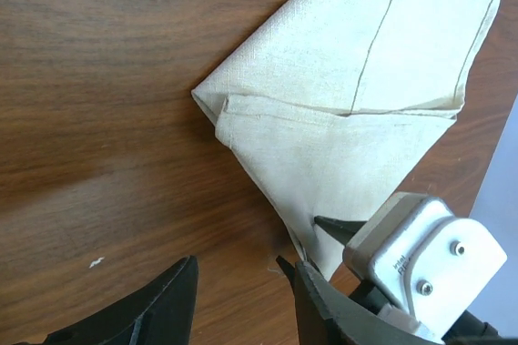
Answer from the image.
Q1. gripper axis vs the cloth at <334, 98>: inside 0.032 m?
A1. nope

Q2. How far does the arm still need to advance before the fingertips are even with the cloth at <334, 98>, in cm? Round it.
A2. 16 cm

